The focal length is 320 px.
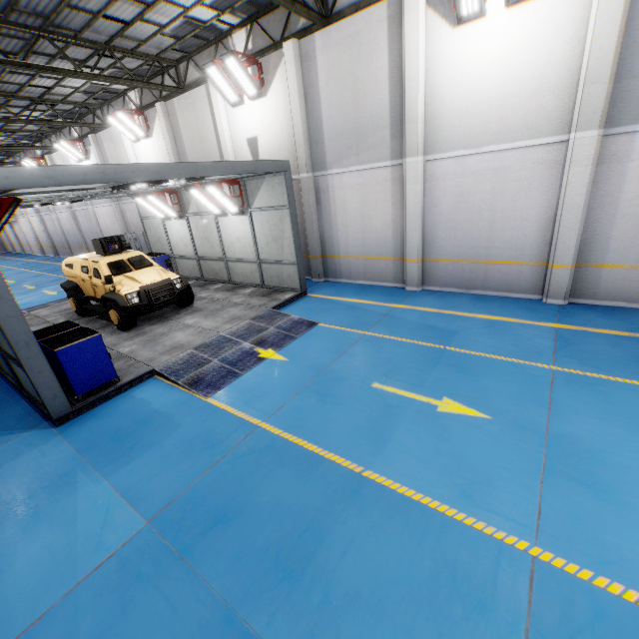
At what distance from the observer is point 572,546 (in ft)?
10.8

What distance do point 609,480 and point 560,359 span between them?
295 centimetres

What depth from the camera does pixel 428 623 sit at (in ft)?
9.43

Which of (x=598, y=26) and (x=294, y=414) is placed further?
(x=598, y=26)

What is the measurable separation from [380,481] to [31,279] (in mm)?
27316

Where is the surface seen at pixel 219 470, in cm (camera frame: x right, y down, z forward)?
(-149, 225, 474)

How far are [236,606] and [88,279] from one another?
10989 millimetres

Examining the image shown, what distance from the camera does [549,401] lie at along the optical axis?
5281 mm

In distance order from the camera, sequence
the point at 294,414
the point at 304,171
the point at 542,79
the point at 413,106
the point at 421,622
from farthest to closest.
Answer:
the point at 304,171
the point at 413,106
the point at 542,79
the point at 294,414
the point at 421,622

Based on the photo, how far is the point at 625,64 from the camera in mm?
6605

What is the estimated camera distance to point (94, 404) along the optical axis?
6660 mm

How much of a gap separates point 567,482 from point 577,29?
9001 mm

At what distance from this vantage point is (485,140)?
843cm

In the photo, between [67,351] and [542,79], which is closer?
[67,351]

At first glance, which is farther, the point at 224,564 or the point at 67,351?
the point at 67,351

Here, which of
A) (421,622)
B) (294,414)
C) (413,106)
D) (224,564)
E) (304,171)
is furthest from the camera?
(304,171)

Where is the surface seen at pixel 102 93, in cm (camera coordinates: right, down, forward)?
(-1107, -1152, 1628)

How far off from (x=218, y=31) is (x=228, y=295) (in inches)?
375

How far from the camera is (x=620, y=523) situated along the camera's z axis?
3.45 meters

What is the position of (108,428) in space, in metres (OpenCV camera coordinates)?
(-3.93, 2.03, 5.94)

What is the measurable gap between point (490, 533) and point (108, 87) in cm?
2165

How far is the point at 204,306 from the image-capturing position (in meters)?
11.4

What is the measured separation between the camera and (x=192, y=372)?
7285 millimetres
